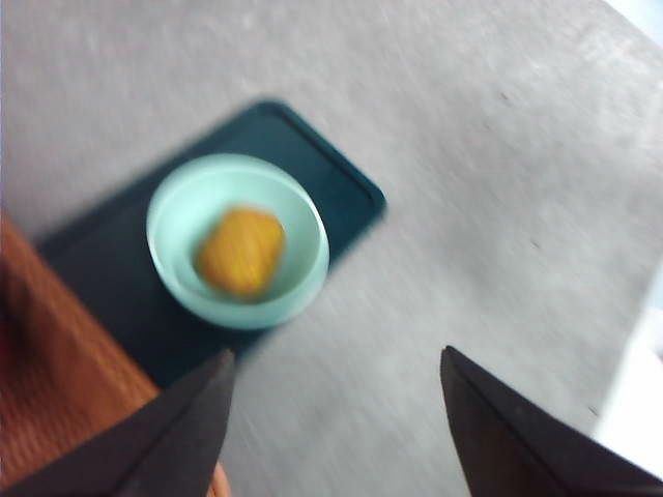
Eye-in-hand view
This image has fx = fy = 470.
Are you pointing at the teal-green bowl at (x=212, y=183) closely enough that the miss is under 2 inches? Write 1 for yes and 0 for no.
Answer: 0
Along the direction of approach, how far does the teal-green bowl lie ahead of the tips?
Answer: Around 10 inches.
